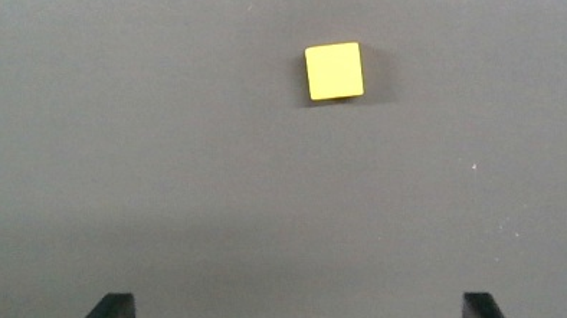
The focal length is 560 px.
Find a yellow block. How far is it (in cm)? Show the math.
Location: (336, 64)
Endpoints: (331, 45), (337, 97)
Size in the image = √((337 - 331)² + (97 - 45)²) = 52 px
Real size ≈ 4.9 cm
Distance = focal length · real size / size in the image = 560 · 4.9 / 52 = 52.8 cm
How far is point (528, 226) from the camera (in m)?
0.589
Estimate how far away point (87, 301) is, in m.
0.628
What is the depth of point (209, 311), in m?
0.622
